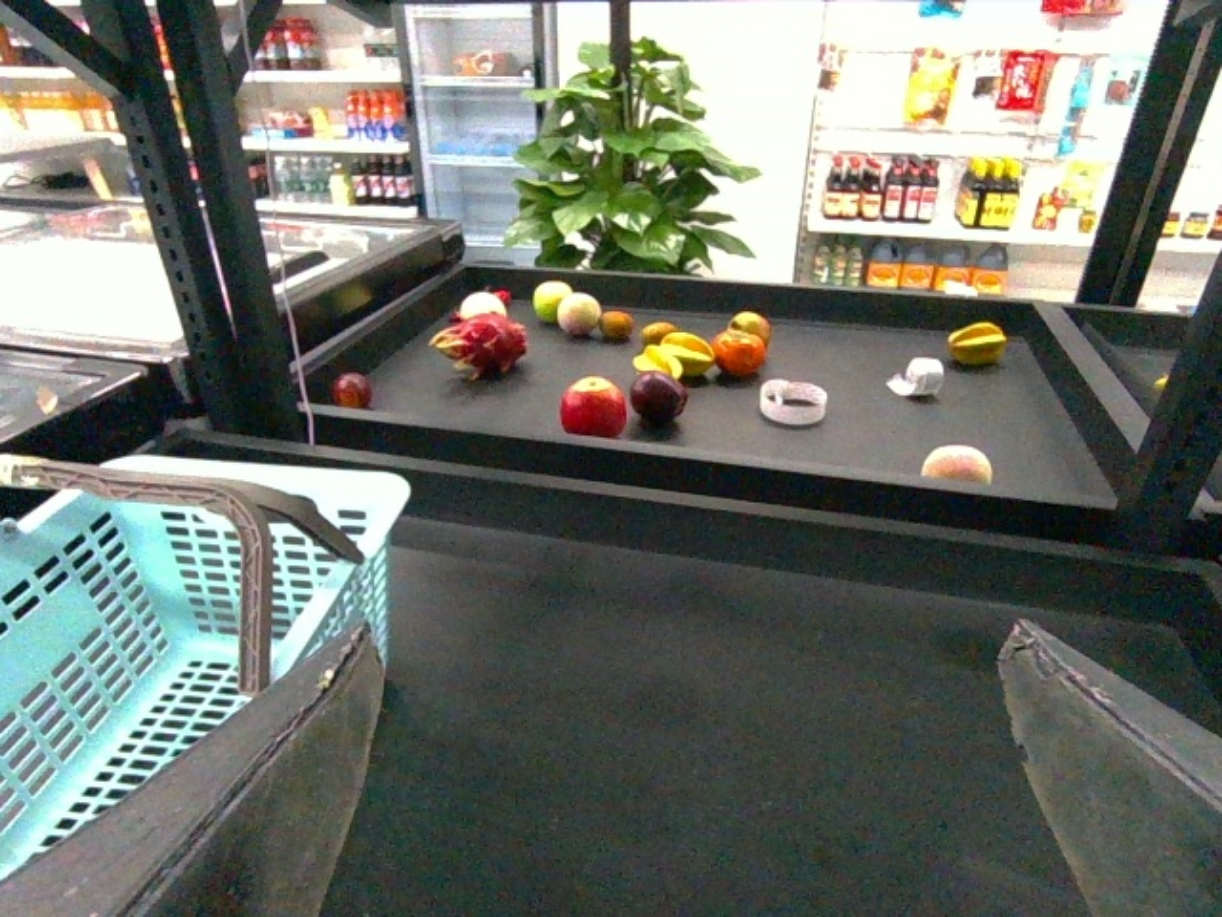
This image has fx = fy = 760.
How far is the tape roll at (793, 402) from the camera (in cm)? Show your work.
Actual size ≈ 9.7 cm
Opposite edges: (758, 399), (826, 409)
Apparent size = sqrt((826 - 758)^2 + (409 - 399)^2) = 69 px
Distance = focal length * actual size / apparent size = 760 * 9.7 / 69 = 106.8 cm
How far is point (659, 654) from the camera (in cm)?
69.8
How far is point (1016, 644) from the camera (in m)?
0.095
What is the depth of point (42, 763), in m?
0.558
